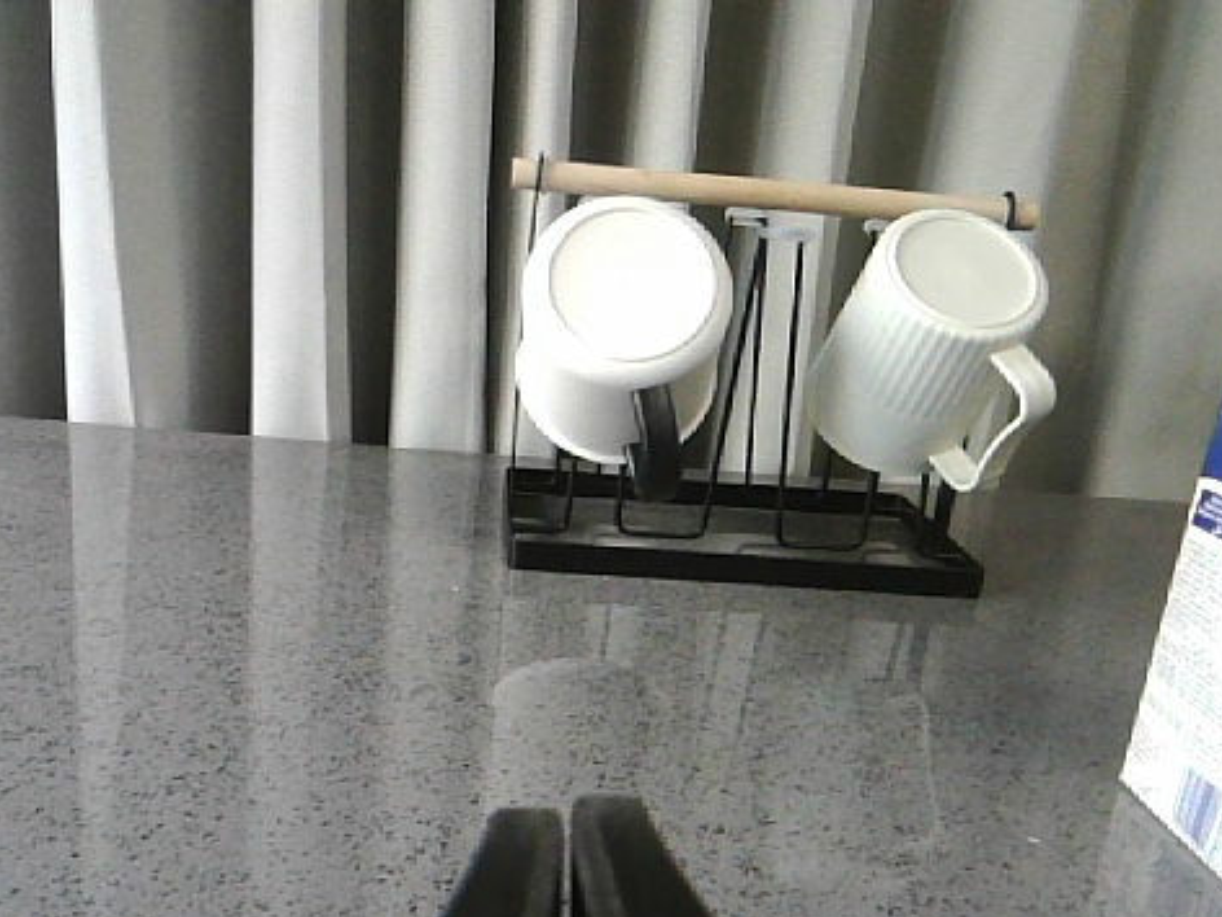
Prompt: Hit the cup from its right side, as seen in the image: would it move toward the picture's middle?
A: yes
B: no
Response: A: yes

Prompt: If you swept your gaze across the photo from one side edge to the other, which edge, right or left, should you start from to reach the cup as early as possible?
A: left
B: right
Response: B: right

